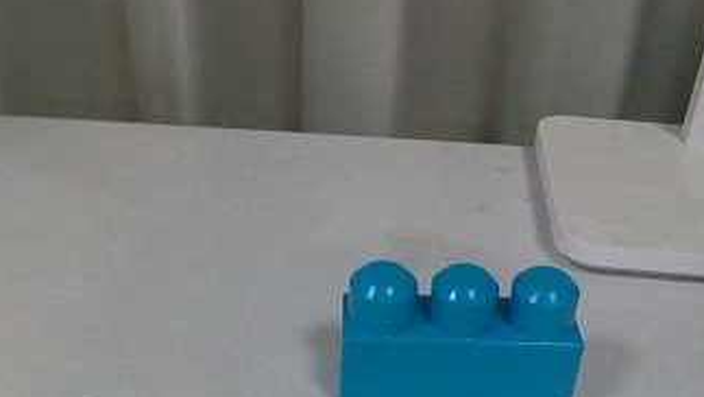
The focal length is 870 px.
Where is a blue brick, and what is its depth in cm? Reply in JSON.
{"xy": [454, 350], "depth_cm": 34.0}
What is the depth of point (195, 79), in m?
0.614
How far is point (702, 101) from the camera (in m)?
0.533
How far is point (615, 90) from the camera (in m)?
0.603
